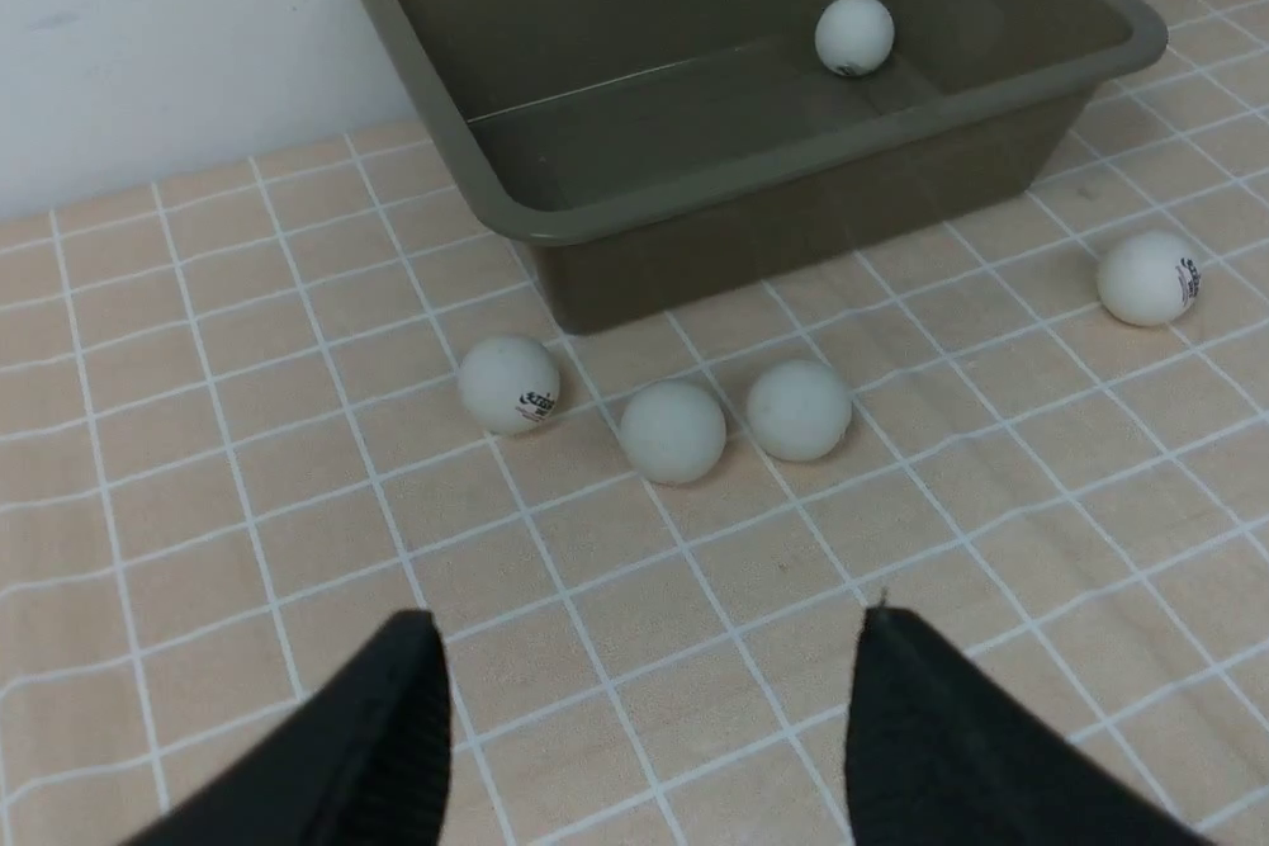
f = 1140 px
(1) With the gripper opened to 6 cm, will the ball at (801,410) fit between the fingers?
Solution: yes
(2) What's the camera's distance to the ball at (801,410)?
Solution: Close to 42.5 cm.
